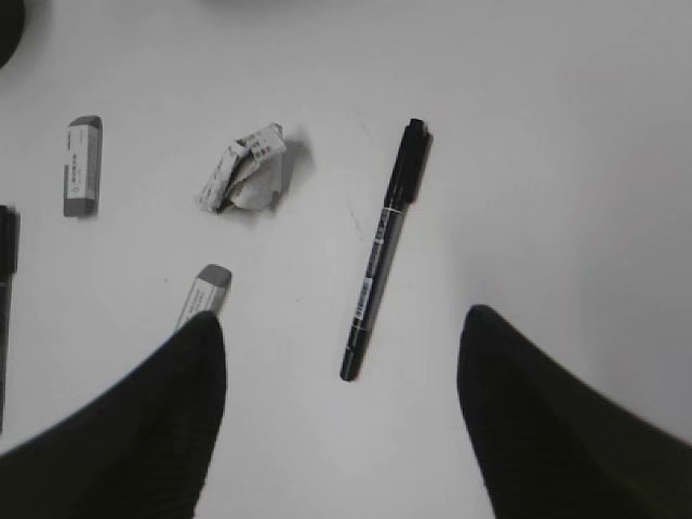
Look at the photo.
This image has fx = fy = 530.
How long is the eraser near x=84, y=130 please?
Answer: Estimated 2.5 in.
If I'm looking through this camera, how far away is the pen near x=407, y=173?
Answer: I'd say 10.8 in.
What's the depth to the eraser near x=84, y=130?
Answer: 12.8 in, roughly.
